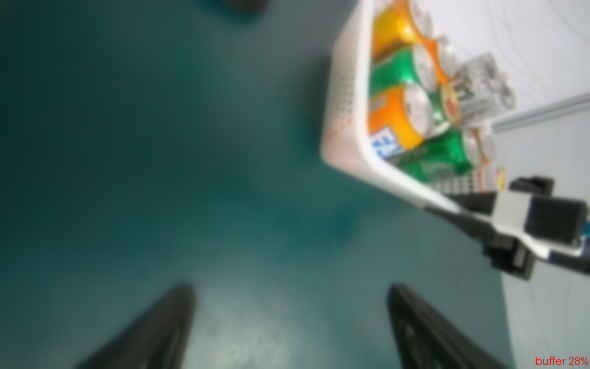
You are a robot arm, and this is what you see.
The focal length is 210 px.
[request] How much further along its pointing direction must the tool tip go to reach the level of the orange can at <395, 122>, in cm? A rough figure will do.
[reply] 15
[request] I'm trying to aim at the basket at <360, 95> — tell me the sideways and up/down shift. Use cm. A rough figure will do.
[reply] right 6, then up 7
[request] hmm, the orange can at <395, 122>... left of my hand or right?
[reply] right
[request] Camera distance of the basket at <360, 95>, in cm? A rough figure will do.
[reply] 20
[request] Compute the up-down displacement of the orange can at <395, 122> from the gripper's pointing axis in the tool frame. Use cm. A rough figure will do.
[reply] up 4
